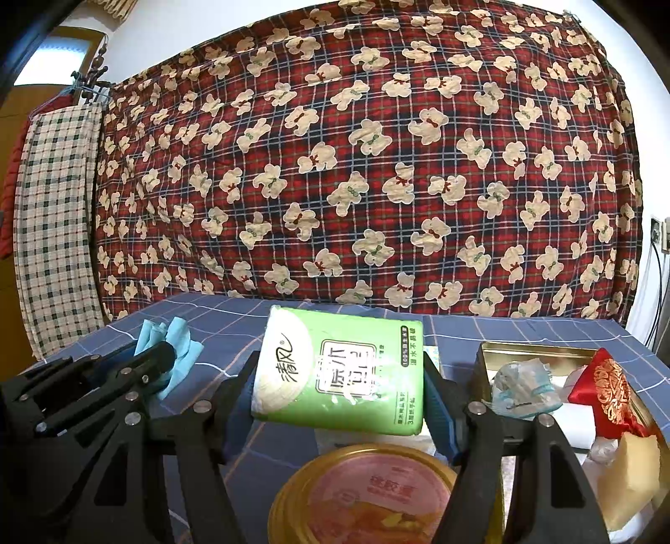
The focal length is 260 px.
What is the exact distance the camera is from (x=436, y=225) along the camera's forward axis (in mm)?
434

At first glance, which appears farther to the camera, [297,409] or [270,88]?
[270,88]

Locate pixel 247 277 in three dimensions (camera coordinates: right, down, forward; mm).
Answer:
(-201, -25, 548)

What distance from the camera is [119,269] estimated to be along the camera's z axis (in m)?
0.65

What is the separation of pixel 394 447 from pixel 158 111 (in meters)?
0.90

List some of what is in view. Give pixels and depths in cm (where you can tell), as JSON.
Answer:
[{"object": "crumpled plastic bag", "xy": [524, 389], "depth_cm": 12.5}, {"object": "bear-patterned plaid quilt", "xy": [377, 168], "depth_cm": 41.6}, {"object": "rectangular gold tin", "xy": [540, 350], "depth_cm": 23.4}, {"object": "red embroidered pouch", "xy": [607, 393]}, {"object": "green tissue pack", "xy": [339, 373], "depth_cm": 9.3}, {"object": "round gold tin", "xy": [364, 494], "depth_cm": 10.2}]

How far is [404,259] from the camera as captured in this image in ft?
1.53

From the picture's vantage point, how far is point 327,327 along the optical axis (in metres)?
0.10

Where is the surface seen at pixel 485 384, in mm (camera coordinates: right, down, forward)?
(131, 86, 191)

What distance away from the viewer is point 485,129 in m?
0.36

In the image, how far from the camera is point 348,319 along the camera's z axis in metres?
0.10

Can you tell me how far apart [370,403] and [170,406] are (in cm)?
24.6

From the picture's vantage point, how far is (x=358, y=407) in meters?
0.09

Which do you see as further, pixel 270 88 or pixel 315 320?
pixel 270 88

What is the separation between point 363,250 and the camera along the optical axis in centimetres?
47.3

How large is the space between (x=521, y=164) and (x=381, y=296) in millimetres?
396

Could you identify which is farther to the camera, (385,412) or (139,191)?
(139,191)

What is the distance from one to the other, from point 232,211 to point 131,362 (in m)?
0.46
